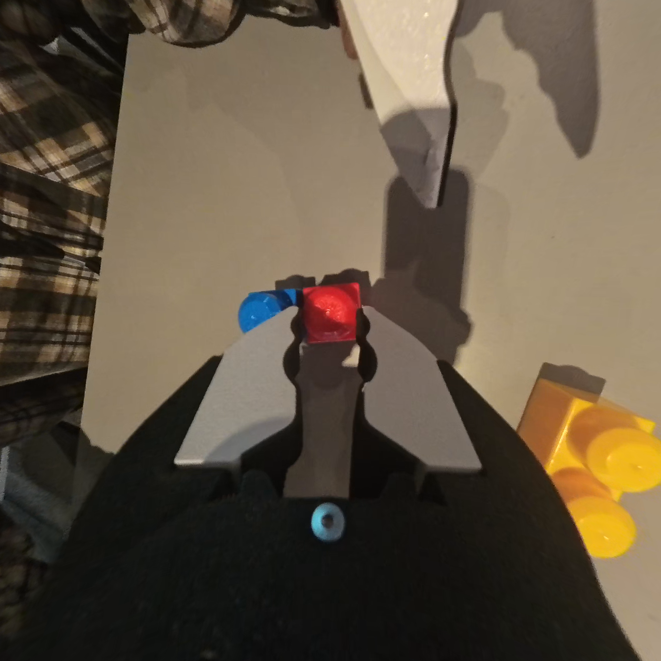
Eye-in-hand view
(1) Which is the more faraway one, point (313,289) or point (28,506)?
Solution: I think point (28,506).
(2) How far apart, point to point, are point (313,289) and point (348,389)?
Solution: Estimated: 8 cm.
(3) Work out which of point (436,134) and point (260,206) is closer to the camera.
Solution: It's point (436,134).
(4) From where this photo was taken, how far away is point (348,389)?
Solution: Roughly 20 cm from the viewpoint.
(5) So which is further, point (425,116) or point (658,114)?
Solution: My answer is point (658,114).
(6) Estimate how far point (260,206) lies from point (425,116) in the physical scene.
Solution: Approximately 16 cm.
